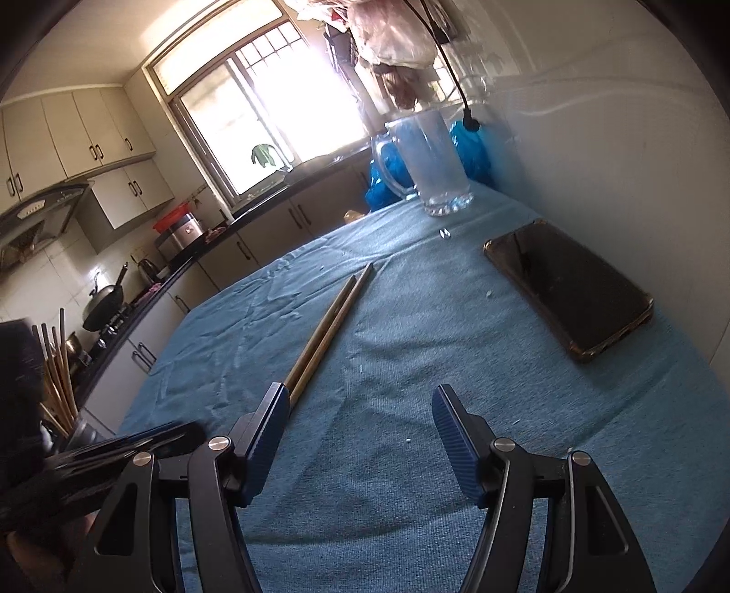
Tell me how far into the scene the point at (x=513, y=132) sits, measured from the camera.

365 millimetres

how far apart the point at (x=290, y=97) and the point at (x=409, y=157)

1825 millimetres

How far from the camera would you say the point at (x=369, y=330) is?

247 millimetres

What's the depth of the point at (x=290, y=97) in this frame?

1493 millimetres

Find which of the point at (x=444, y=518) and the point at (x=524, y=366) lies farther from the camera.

the point at (x=524, y=366)

